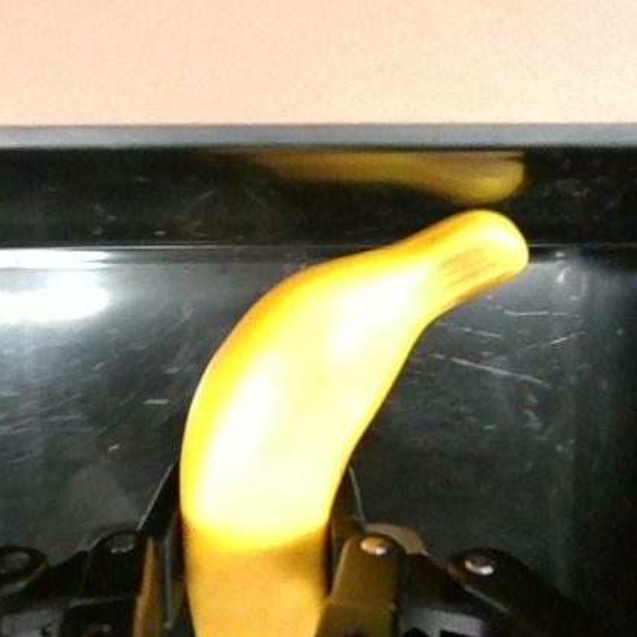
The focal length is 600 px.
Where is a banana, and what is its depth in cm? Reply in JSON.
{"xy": [290, 392], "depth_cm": 11.8}
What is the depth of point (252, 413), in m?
0.118
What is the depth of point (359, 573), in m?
0.108
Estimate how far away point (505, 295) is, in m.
0.188
